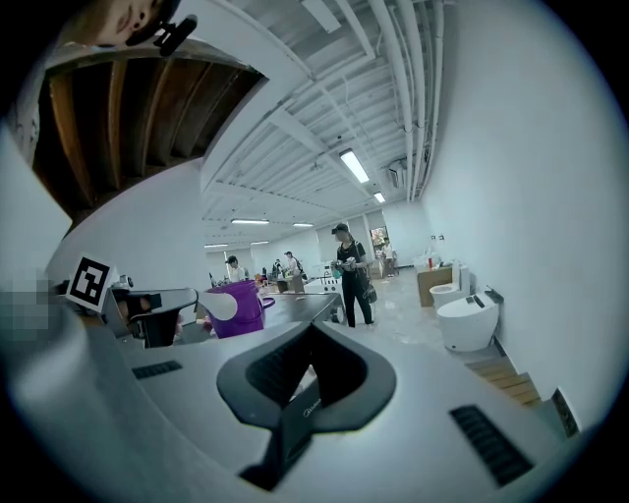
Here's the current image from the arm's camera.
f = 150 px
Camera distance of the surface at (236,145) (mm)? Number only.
1316

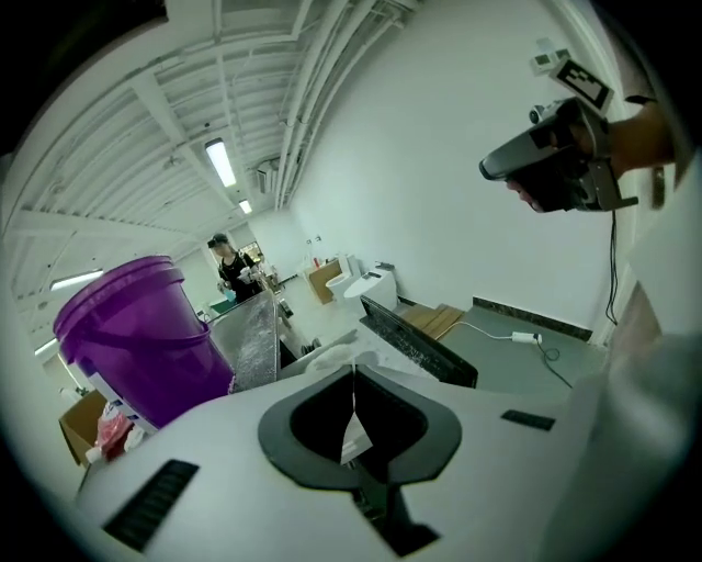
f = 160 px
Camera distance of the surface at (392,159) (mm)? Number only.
1241

